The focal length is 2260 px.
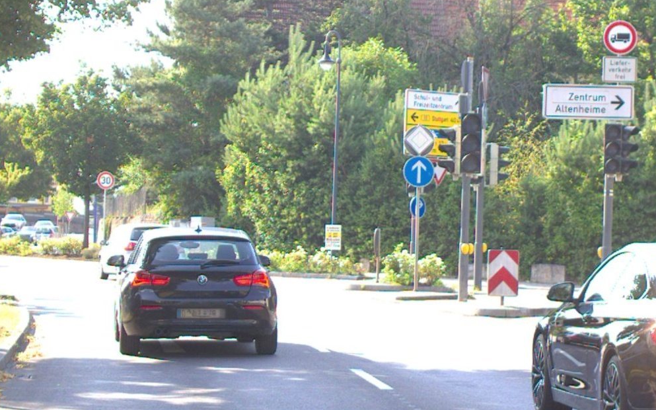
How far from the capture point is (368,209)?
6768 cm

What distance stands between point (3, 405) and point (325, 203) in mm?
51463

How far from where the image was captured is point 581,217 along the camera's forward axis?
203 ft

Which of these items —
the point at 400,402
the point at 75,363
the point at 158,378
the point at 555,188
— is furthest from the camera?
the point at 555,188

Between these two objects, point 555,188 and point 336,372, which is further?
point 555,188

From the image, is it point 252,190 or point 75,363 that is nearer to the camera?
point 75,363

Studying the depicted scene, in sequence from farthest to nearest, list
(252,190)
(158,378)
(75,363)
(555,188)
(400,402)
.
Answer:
(252,190), (555,188), (75,363), (158,378), (400,402)

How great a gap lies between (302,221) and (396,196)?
5146 millimetres

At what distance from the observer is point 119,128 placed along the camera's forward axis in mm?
79630

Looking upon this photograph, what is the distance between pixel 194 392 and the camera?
65.7 ft

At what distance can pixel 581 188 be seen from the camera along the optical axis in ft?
202

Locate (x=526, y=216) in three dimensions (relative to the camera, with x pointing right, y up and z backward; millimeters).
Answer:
(5488, -313, -62667)

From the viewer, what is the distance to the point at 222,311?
24503 mm

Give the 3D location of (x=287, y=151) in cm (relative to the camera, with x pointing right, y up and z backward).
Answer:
(-130, 169, -7131)

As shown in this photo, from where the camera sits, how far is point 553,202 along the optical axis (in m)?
62.4

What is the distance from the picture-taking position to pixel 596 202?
2411 inches

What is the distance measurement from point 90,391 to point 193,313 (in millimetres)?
4620

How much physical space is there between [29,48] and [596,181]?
34.6m

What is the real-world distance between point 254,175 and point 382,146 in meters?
7.33

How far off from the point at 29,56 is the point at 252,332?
6.53 metres

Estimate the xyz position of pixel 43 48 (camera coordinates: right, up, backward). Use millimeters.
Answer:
(-3645, 1991, -29048)

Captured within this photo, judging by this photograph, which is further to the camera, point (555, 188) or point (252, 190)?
point (252, 190)

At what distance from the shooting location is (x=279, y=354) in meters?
25.5
